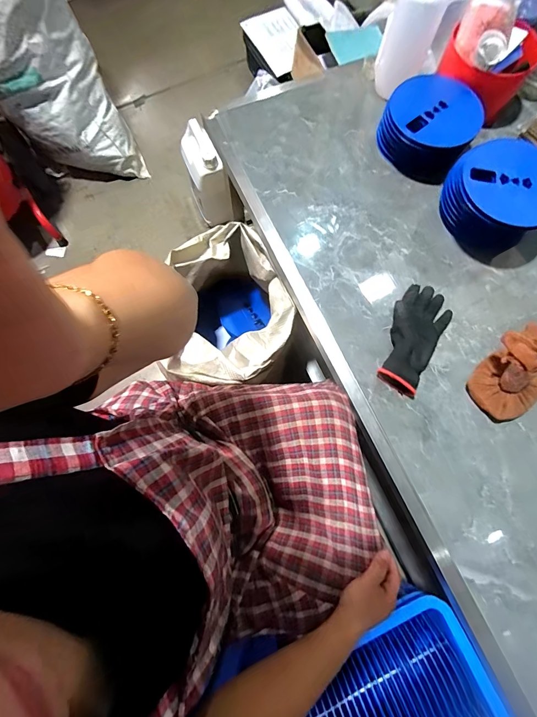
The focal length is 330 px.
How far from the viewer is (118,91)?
1266 millimetres

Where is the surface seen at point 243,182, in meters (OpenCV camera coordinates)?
(-0.051, -0.359, 0.669)

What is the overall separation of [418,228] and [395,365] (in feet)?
1.014

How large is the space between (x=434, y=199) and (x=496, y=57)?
245 mm

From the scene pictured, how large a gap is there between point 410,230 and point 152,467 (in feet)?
2.093

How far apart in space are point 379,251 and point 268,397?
0.357 meters

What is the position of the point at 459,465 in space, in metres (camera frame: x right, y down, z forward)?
(0.312, 0.175, 0.535)

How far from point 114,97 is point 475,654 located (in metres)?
1.938

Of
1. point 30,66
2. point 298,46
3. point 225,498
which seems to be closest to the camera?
point 225,498

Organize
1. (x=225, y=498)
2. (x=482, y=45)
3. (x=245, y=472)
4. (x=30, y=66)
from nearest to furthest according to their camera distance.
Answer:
(x=225, y=498), (x=245, y=472), (x=482, y=45), (x=30, y=66)

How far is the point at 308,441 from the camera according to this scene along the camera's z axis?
0.519m

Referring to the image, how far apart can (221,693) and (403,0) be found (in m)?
1.099

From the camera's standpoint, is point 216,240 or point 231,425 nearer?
point 231,425

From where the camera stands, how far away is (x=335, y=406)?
53.5 cm

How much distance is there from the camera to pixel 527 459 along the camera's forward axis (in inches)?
21.20

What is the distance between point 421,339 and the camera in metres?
0.549

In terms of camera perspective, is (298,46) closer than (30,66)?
No

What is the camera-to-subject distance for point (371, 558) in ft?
1.583

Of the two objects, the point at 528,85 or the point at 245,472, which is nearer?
the point at 245,472

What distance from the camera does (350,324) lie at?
1.941 ft

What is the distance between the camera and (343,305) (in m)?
0.600

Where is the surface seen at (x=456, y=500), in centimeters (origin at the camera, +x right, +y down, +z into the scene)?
(29.9, 22.5, 52.1)

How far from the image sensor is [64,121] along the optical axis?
40.27 inches
